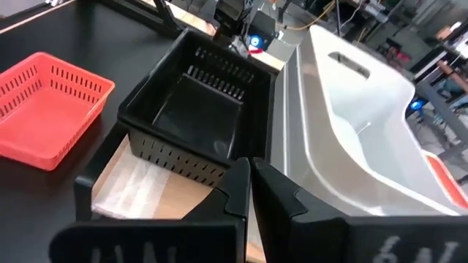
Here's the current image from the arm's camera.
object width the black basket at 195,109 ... 11.5 cm
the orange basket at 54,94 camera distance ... 36.6 cm
